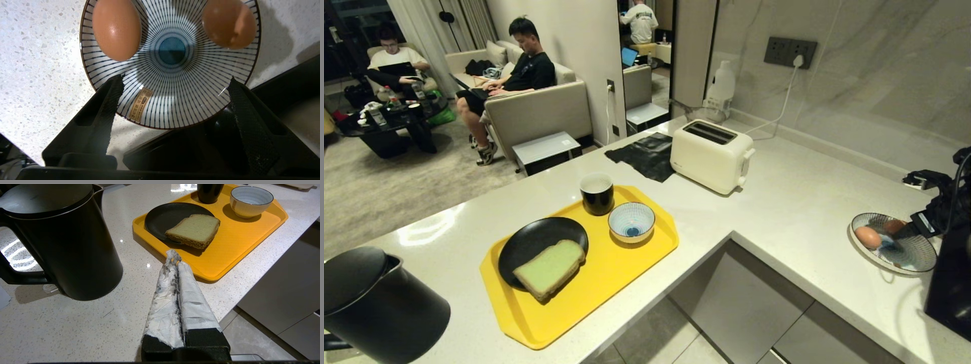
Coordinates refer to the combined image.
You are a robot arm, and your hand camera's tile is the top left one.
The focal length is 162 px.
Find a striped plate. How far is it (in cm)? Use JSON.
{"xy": [174, 105], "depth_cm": 19.7}
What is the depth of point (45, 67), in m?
0.179
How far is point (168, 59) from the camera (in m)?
0.184
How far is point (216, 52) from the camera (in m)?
0.186
